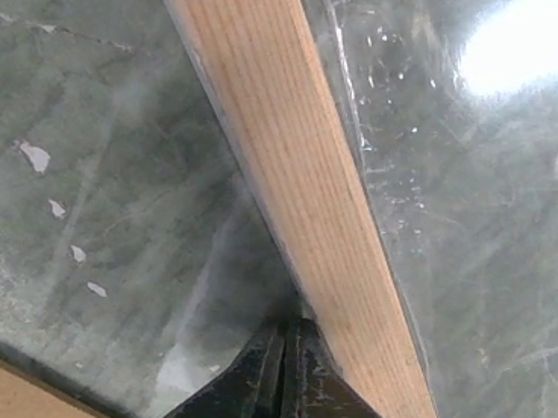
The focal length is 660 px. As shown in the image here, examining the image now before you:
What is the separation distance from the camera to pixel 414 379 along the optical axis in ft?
0.552

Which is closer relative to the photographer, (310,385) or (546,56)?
(310,385)

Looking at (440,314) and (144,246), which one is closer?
(144,246)

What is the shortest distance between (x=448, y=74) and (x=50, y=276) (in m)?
0.087

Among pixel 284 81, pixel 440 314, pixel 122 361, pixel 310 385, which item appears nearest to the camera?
pixel 310 385

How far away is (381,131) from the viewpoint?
13.3 centimetres

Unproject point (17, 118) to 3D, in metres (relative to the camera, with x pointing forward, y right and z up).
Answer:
(0.111, -0.043, 0.015)

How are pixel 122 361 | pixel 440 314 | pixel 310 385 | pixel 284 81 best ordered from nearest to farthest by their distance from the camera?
pixel 310 385 → pixel 284 81 → pixel 122 361 → pixel 440 314

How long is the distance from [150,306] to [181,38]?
56 millimetres

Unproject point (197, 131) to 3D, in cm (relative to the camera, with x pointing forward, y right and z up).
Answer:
(12.2, -1.5, 1.4)

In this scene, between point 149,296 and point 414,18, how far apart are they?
76mm

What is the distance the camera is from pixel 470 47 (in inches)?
5.10

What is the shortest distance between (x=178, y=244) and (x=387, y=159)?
0.046 m

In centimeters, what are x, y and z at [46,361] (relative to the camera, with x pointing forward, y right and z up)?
(13.7, -4.8, -3.2)

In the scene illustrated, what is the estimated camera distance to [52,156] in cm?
11.6

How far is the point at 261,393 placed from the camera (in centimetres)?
9.5

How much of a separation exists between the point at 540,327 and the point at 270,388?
0.111 meters

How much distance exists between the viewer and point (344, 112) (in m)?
0.128

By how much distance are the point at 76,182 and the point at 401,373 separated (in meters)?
0.094

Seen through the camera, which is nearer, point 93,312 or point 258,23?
point 258,23

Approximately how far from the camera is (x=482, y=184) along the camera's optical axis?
0.484ft

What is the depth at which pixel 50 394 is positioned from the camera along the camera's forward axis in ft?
0.444

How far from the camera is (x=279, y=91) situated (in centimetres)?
12.0
